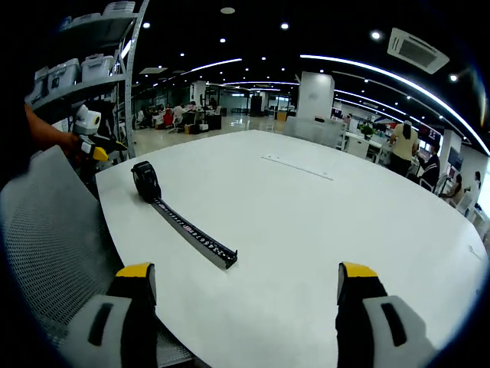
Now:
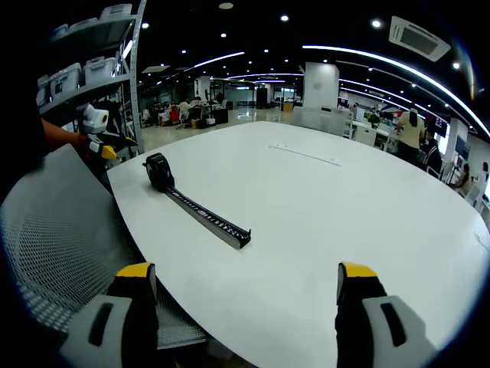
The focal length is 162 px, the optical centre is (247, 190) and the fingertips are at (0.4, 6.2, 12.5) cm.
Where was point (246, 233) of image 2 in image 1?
[233, 253]
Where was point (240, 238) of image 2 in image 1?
[226, 259]
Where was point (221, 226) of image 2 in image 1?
[207, 244]
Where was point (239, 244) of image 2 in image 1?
[225, 264]
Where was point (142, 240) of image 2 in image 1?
[126, 253]
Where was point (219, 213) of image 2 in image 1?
[205, 230]
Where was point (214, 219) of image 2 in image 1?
[200, 236]
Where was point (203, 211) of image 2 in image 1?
[188, 226]
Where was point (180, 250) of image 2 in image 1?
[164, 267]
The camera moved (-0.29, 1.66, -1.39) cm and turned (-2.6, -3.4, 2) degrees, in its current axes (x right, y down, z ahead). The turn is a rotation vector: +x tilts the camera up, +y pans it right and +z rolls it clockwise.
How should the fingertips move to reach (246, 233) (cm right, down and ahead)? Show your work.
In image 1: (233, 253)
Lens distortion: too large to triangulate
Depth ~ 23.8 cm
Right of the camera ~ -0.1 cm
Down from the camera ~ 6.5 cm
From the fingertips = (right, down, depth) - fingertips = (-0.1, 6.5, 23.8) - (0.4, 6.2, 12.5) = (-0.5, 0.3, 11.3) cm
Between the fingers? no
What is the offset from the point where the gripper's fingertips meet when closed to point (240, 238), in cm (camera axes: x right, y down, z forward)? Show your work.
In image 1: (226, 259)
Lens distortion: too large to triangulate
Depth ~ 23.0 cm
Right of the camera ~ -1.1 cm
Down from the camera ~ 7.2 cm
From the fingertips = (right, down, depth) - fingertips = (-1.1, 7.2, 23.0) - (0.4, 6.2, 12.5) = (-1.5, 1.0, 10.5) cm
Between the fingers? no
